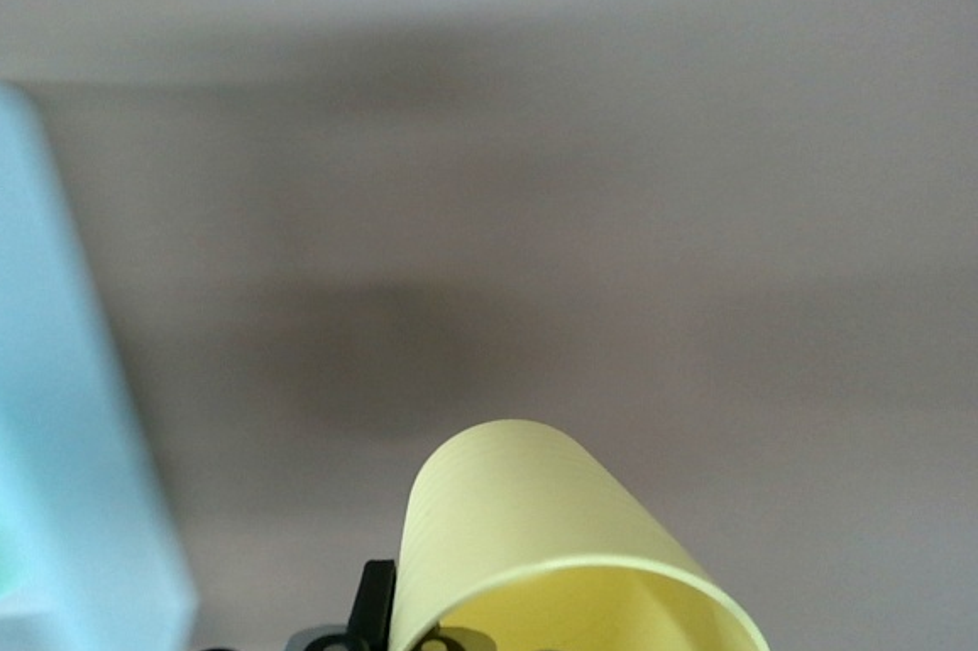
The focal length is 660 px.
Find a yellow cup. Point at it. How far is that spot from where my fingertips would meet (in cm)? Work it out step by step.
Where the fingertips would meet: pixel (400, 598), depth ≈ 16.4 cm
Yellow cup: pixel (528, 550), depth ≈ 11.7 cm
Forward = object depth − fingertip depth = 11.7 − 16.4 = -4.7 cm
Right of the fingertips ≈ 2.6 cm
Down from the fingertips ≈ -2.6 cm
Total distance = √(forward² + right² + down²) = √((-4.7)² + 2.6² + (-2.6)²) = 6.0 cm
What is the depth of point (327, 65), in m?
0.24
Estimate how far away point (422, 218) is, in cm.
27.5
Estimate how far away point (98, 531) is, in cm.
35.9
